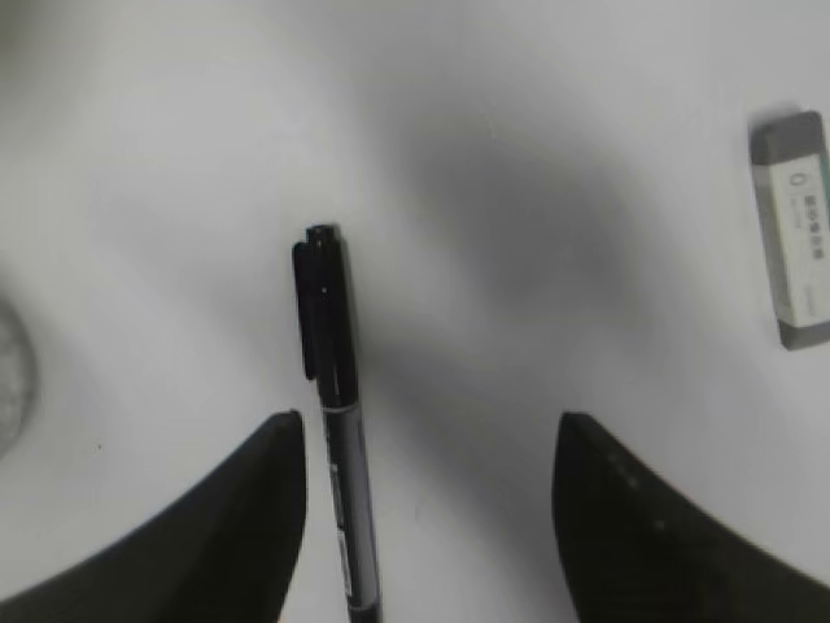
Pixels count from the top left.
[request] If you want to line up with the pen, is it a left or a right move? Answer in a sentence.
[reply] The pen is positioned to the gripper's left.
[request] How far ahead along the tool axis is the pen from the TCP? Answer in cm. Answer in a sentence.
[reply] The remaining forward travel before the fingers are even with the pen is 5.7 cm.
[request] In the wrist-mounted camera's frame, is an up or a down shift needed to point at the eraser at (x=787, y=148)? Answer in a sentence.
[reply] Pointing the TCP at the eraser means moving it in the image up.
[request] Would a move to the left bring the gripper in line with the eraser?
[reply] No.
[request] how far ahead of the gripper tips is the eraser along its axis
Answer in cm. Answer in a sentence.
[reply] In the gripper's forward direction, the gap from the tips to the eraser measures 6.8 cm.
